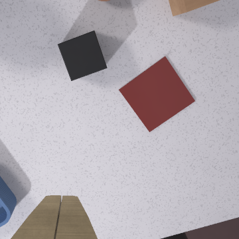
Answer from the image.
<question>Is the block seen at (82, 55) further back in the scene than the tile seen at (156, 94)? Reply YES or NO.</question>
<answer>NO</answer>
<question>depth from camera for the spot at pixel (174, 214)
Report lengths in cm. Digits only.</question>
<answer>40.1</answer>
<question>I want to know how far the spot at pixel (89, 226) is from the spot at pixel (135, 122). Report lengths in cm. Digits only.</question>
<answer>25.3</answer>
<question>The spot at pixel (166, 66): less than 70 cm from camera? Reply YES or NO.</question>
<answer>YES</answer>
